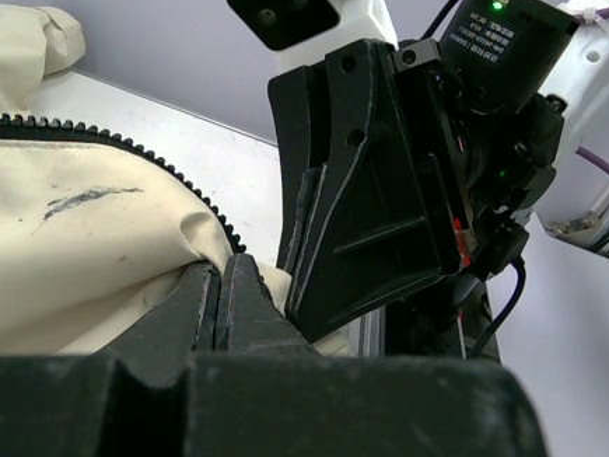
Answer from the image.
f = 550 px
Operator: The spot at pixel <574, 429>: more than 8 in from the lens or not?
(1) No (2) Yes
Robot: 2
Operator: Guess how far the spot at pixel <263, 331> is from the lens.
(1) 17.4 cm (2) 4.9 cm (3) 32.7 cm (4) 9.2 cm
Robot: 4
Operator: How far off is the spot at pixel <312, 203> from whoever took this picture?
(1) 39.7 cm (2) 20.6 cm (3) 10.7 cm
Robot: 2
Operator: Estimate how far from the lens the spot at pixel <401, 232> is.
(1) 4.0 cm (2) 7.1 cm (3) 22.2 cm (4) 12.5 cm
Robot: 3
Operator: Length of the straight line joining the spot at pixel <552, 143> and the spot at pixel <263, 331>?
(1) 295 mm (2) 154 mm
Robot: 1
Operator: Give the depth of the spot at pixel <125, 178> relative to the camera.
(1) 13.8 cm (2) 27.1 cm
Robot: 1
